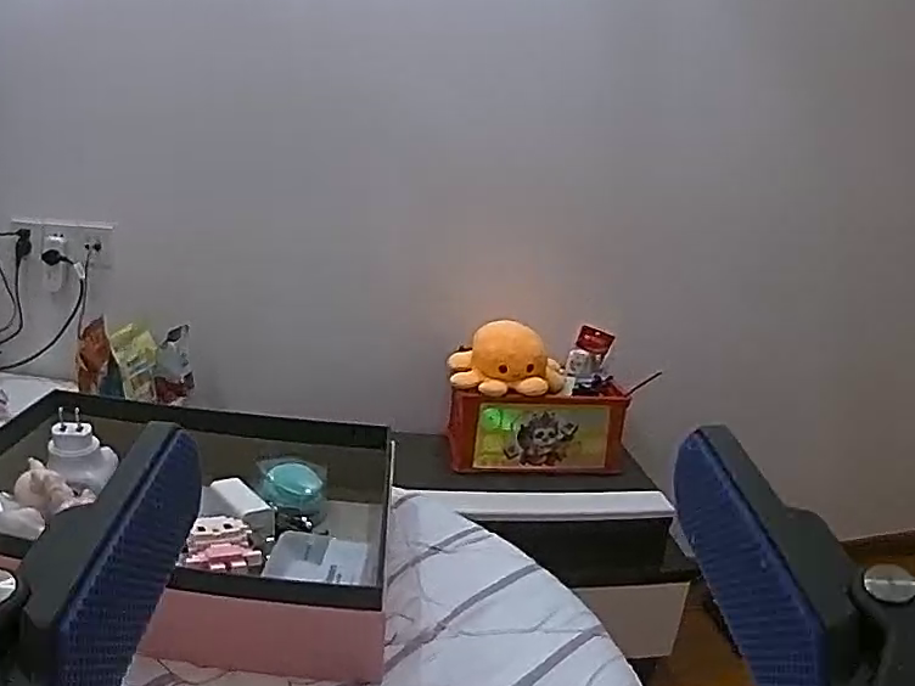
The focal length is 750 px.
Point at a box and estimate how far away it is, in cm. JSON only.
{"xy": [492, 431], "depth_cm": 135.0}
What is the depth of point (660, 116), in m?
1.537
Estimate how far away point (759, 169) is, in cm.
156.5
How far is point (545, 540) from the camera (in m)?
1.220
